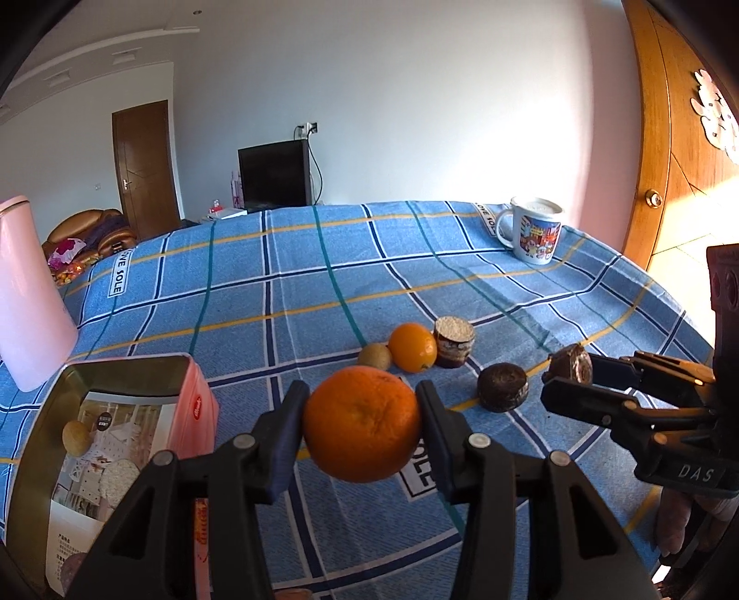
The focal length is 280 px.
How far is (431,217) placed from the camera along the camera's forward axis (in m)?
0.432

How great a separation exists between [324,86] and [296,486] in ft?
5.964

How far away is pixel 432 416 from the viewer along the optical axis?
3.61 inches

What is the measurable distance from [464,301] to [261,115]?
2196 mm

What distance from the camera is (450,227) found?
42.9cm

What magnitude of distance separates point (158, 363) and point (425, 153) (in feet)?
4.357

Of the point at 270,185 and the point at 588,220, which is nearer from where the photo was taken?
the point at 588,220

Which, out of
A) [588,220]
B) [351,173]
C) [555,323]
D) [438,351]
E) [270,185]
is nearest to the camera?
[438,351]

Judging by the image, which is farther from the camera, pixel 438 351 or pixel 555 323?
pixel 555 323

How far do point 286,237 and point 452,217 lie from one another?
10.70 inches

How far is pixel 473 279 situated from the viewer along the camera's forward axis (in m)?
0.333

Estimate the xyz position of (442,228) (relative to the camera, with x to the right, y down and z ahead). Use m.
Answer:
(0.130, -0.141, 0.426)

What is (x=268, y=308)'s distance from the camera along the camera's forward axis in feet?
0.937

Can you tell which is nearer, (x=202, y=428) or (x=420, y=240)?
(x=202, y=428)

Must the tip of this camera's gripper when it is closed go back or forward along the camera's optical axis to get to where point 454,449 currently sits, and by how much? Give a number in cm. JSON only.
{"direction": "back", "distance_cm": 5.6}

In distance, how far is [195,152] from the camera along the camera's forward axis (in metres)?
2.545

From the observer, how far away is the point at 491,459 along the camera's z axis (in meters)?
0.066

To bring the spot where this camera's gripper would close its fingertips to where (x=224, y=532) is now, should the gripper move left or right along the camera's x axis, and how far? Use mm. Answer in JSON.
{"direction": "left", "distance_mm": 30}

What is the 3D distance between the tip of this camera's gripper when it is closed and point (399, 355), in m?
0.079

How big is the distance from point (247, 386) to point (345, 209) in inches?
12.14

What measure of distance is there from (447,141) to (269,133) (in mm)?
1367

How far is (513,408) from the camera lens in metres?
0.166

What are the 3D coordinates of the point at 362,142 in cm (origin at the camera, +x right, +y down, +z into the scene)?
(0.6, -92.2, 129.8)

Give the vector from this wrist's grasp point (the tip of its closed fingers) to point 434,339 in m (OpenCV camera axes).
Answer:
(0.055, -0.018, 0.076)

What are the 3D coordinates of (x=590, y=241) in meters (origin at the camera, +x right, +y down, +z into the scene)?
(0.411, -0.133, 0.369)

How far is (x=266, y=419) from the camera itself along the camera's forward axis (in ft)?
0.290

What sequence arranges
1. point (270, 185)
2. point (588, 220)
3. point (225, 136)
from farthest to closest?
point (225, 136) → point (270, 185) → point (588, 220)
